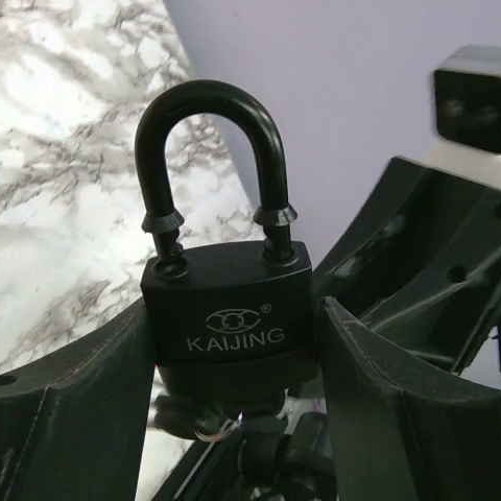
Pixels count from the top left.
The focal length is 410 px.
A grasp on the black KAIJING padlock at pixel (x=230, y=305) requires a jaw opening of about 5 cm.
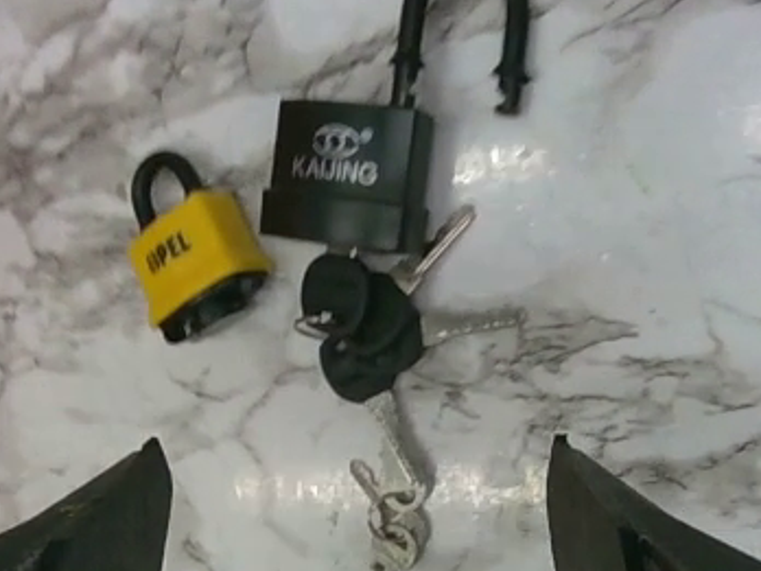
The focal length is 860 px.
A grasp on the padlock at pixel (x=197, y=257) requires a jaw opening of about 5 cm.
